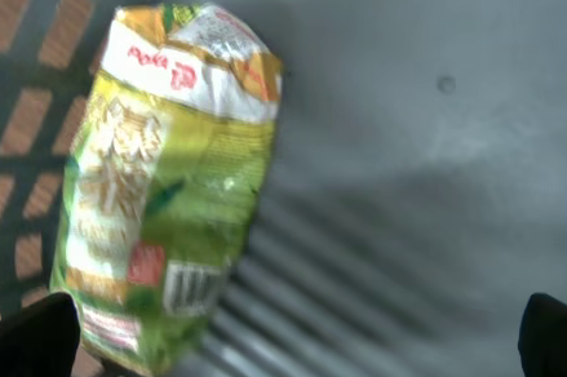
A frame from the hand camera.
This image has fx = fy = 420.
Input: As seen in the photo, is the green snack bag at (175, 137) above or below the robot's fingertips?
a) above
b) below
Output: a
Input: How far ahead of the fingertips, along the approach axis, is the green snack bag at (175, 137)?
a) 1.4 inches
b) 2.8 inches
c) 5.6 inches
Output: b
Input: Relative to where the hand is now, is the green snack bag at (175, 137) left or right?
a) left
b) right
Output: a
